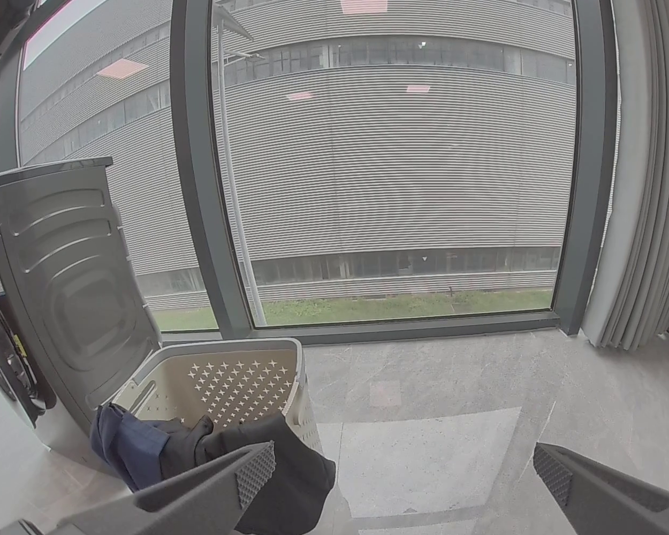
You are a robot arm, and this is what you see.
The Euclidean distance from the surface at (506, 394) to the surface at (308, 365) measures 72.5cm.
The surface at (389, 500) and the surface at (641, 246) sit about 114.6cm from each other.
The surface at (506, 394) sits 70.9cm from the camera.
